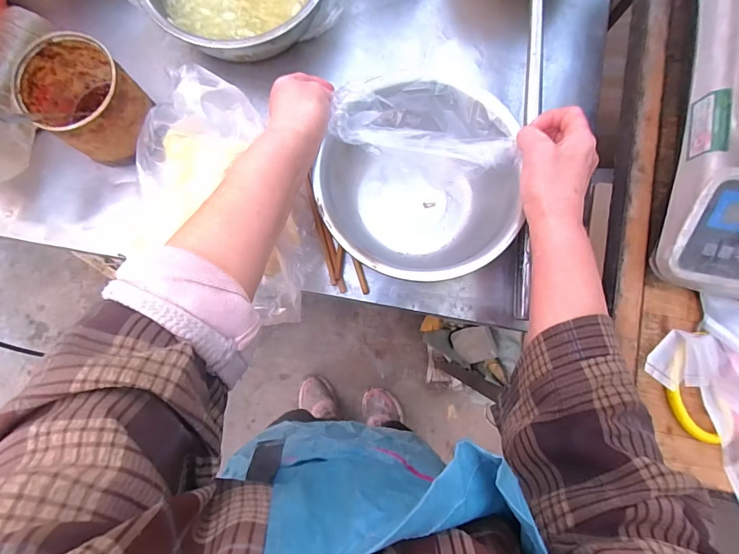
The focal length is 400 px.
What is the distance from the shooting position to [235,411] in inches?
44.90

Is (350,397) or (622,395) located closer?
(622,395)

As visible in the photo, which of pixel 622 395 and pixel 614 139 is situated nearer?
pixel 622 395

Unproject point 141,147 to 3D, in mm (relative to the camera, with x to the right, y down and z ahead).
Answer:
(-220, -124, 385)

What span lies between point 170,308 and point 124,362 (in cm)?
4.4

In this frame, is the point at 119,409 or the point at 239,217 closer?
the point at 119,409

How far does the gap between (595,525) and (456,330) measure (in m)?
0.793

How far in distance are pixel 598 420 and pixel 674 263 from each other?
0.559ft

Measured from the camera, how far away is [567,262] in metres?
0.328

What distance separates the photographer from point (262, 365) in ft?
3.845

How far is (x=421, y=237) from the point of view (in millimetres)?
456

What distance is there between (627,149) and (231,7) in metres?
0.467

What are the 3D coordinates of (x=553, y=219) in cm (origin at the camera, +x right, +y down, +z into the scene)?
(15.4, -4.8, 33.5)

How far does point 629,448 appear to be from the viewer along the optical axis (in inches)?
10.58

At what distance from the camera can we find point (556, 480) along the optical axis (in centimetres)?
27.9

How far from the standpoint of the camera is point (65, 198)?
1.533ft

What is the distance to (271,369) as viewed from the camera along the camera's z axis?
118.6 cm

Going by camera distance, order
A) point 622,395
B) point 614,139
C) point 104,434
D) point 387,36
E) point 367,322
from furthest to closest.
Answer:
point 367,322 > point 387,36 > point 614,139 > point 622,395 > point 104,434

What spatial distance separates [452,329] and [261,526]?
0.857 m

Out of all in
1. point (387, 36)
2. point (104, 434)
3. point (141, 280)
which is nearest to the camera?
point (104, 434)

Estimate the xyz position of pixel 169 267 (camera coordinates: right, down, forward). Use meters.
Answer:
(-0.124, -0.006, 0.249)

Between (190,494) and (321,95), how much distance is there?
0.318m

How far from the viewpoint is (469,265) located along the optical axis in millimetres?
376
